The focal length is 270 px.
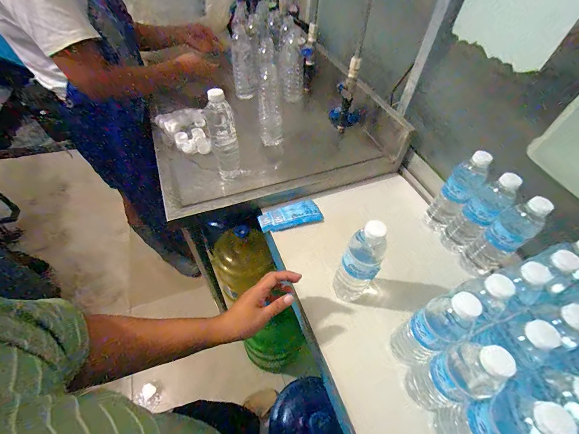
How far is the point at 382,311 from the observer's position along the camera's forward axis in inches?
21.03

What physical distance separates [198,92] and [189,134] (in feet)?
0.862

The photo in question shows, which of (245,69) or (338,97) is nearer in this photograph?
(338,97)

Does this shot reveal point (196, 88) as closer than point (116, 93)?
No

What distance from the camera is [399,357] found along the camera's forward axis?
483mm

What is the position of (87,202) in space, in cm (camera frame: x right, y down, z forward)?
(-108.9, -7.7, 148.3)

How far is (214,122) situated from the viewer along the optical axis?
582 mm

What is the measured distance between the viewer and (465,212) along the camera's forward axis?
0.565 metres

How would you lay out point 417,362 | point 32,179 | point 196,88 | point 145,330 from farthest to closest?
point 32,179 → point 196,88 → point 417,362 → point 145,330

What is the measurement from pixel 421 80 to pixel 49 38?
0.849 m

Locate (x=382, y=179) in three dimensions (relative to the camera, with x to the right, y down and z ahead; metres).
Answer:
(0.259, -0.104, 0.766)

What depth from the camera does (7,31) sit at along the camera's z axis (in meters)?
0.612

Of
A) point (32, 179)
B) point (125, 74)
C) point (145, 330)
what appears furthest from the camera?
point (32, 179)

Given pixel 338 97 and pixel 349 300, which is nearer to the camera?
pixel 349 300

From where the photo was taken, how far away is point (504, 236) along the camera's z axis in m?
0.497

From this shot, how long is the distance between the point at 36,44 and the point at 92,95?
0.511 feet

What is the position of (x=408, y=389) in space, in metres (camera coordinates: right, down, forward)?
(0.197, 0.286, 0.456)

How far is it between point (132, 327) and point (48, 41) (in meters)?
0.681

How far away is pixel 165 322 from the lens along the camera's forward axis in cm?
39.6

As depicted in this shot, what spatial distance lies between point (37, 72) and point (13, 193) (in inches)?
40.33

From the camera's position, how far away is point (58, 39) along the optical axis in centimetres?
61.0

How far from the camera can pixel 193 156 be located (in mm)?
747

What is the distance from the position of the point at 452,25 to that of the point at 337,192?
1.355ft
